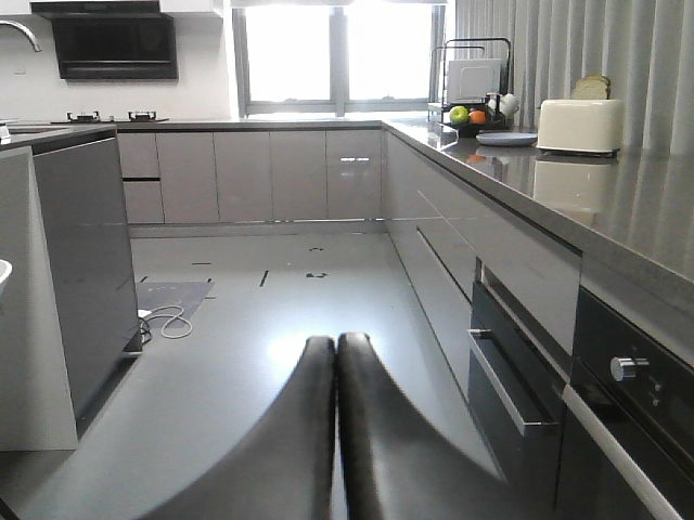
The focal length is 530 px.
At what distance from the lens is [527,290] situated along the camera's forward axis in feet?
3.548

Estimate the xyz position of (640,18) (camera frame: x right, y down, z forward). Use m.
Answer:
(0.977, -0.695, 1.723)

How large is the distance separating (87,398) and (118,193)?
0.731 meters

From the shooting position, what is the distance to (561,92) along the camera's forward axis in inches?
91.65

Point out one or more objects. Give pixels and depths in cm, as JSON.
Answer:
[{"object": "kitchen floor", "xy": [251, 326], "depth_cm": 243.8}]

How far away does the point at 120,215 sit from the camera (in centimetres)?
201.0

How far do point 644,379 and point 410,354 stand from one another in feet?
4.801

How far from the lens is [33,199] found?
1438 mm

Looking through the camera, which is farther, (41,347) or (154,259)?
(154,259)

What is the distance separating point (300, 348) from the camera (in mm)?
2214

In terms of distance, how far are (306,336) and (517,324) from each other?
50.74 inches

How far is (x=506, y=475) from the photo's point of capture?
127.4 cm

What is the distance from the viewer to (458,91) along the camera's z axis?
301.7 centimetres

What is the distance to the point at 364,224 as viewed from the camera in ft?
13.147

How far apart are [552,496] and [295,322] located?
1588 millimetres

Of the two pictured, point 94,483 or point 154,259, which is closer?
point 94,483

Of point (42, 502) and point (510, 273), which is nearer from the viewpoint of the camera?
point (510, 273)

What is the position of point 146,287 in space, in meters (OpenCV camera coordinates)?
(-1.033, 0.284, 2.975)
